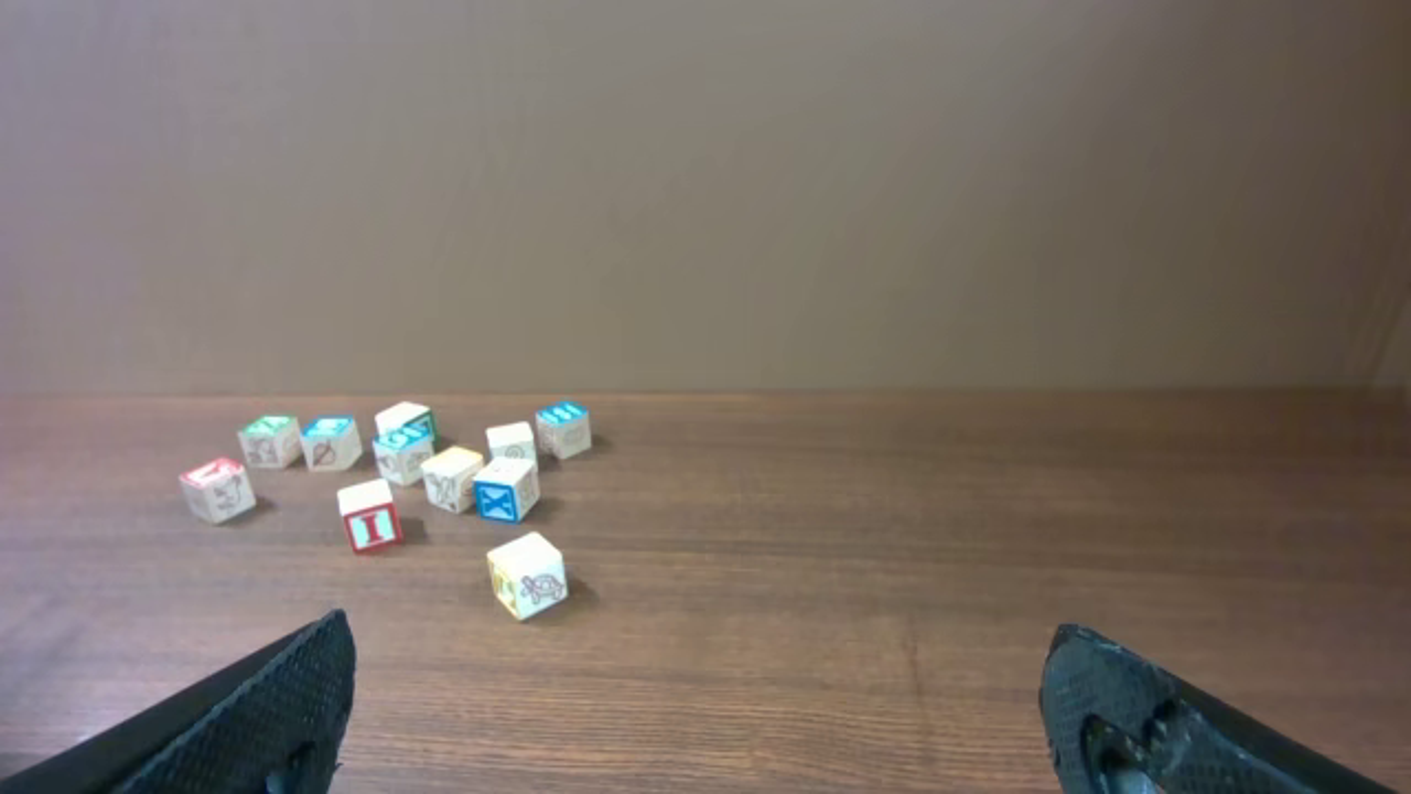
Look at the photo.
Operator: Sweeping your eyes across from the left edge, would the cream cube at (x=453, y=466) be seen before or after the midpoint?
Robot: before
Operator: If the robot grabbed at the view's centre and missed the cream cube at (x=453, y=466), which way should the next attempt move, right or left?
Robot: left
